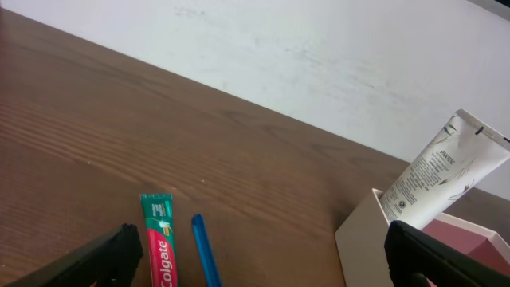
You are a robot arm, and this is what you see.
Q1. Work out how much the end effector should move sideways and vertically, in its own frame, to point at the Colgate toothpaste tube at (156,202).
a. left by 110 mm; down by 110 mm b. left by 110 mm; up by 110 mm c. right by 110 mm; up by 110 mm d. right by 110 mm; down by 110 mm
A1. a.

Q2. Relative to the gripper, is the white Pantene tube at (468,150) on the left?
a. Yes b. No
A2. b.

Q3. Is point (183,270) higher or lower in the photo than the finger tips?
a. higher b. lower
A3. b.

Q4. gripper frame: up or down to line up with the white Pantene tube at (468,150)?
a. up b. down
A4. b.

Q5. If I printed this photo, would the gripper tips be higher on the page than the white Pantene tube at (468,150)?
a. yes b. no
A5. b.

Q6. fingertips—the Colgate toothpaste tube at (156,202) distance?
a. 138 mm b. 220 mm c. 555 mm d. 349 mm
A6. b.

